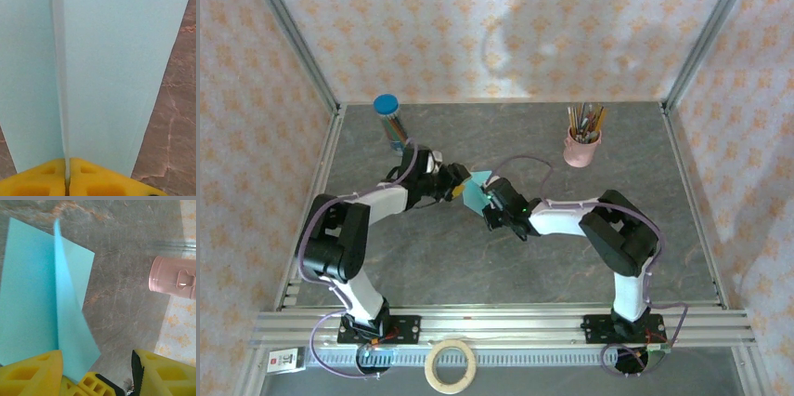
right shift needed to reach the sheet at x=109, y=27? yes
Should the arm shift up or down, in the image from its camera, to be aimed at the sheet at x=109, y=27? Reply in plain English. In my own camera frame, to point at the sheet at x=109, y=27 I have to go up.
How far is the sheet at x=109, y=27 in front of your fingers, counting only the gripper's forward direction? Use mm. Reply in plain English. For the fingertips to be even with the sheet at x=109, y=27, the arm must advance 46 mm.
